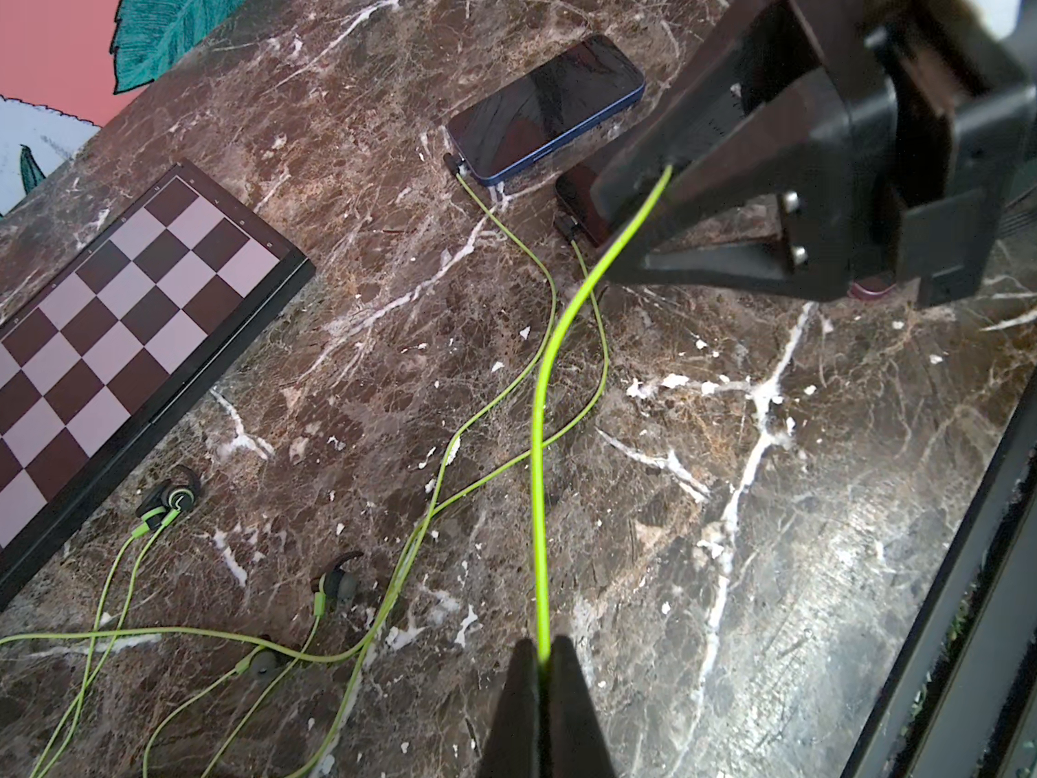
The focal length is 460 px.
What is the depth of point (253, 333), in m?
0.323
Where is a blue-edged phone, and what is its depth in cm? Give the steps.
Location: (545, 106)
Endpoints: (463, 158), (629, 60)
Span in pixels = √((629 - 463)² + (158 - 60)²) = 193 px
Physical span ≈ 14.9 cm
Distance from the camera = focal length · physical span / span in pixels = 460 · 14.9 / 193 = 35.5 cm
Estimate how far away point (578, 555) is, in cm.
25.7
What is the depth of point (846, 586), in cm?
23.7
